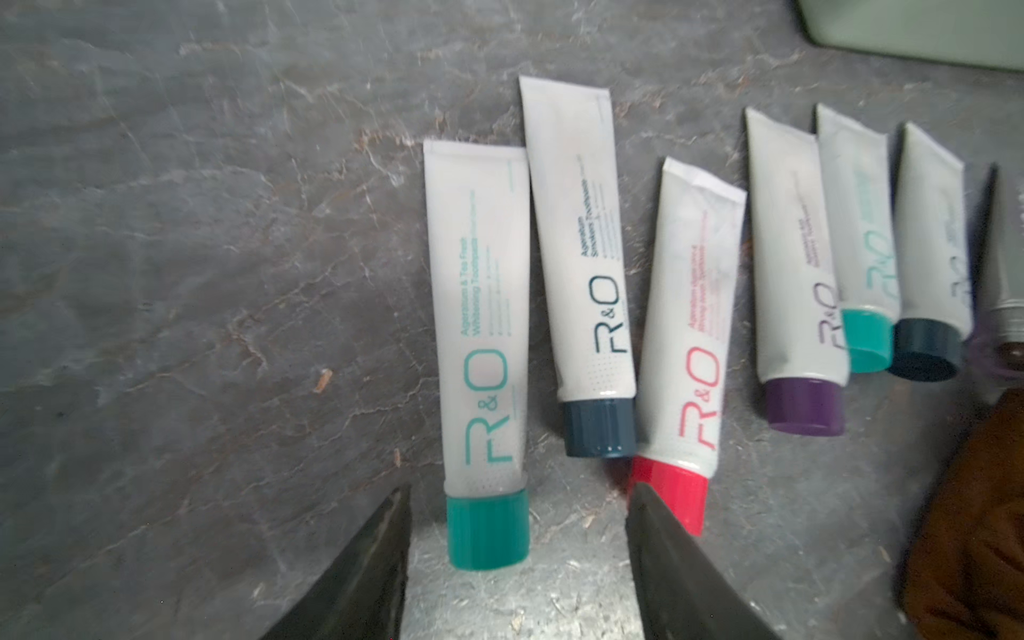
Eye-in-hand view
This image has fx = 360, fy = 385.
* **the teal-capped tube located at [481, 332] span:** 0.159m
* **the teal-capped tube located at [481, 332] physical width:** 0.033m
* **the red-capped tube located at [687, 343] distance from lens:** 0.146m
